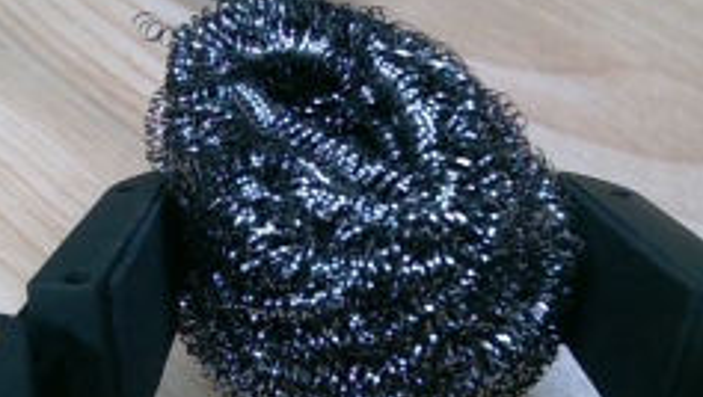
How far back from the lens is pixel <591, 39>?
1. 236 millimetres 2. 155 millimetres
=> 2
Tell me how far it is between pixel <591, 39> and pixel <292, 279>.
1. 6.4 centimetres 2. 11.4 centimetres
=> 2
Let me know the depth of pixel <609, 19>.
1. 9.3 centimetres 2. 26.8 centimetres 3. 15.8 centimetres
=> 3
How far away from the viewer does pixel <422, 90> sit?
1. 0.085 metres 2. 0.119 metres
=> 1
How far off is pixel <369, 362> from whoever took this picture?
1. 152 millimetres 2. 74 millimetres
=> 2
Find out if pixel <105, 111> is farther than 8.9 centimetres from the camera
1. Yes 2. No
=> 1
